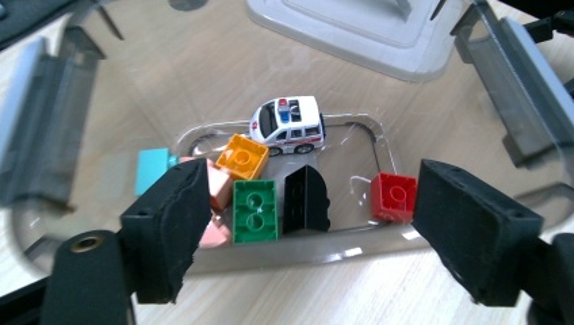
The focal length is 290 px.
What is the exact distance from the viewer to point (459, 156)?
274 millimetres

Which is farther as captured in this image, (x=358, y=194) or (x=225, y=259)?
(x=358, y=194)

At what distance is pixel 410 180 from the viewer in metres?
0.23

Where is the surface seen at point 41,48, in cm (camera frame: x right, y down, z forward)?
(-12.7, -5.9, 15.1)

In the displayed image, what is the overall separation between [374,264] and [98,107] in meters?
0.22

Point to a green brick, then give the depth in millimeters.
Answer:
(255, 210), 217 millimeters

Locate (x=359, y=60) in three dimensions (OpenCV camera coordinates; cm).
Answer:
(7.9, -11.1, 31.8)

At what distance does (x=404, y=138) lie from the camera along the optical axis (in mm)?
281

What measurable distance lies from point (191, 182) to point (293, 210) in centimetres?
13.6

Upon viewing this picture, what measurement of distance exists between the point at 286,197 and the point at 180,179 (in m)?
0.15

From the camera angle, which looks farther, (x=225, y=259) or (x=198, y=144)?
(x=198, y=144)

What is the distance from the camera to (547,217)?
0.12 metres

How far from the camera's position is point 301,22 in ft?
1.11

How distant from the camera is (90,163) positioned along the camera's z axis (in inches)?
5.86

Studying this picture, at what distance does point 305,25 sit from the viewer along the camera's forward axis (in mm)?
338

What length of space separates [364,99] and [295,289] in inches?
7.54

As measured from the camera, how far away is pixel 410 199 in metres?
0.23

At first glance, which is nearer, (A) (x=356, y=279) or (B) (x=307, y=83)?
(A) (x=356, y=279)
